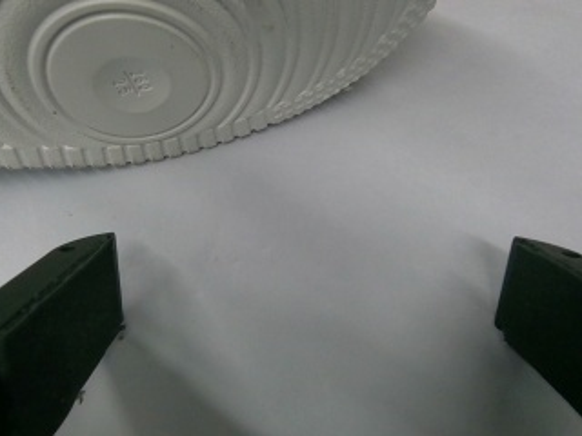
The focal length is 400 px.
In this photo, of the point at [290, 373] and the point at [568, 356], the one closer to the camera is the point at [568, 356].
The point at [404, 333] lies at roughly 100 millimetres from the camera.
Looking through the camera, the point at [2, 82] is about 80 millimetres away.
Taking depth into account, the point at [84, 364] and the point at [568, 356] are 86 millimetres apart.
